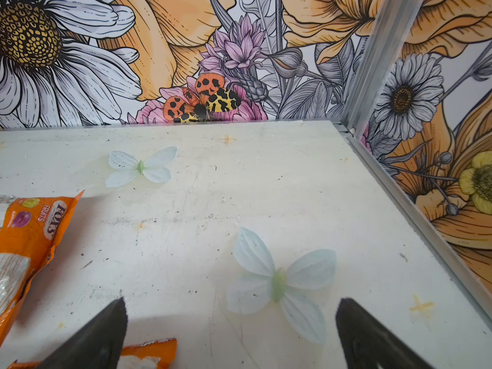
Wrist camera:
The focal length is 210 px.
Input: If a laser pointer's dot moved from the pale butterfly decal located at (273, 284) to the orange packet located at (158, 352) on a screen displaying this picture, would it travel right or left?
Output: Left.
Input: With only leftward moves allowed in the camera's view, which of the orange packet located at (158, 352) or the pale butterfly decal located at (273, 284) should be moved to close the gap between them?
Output: The pale butterfly decal.
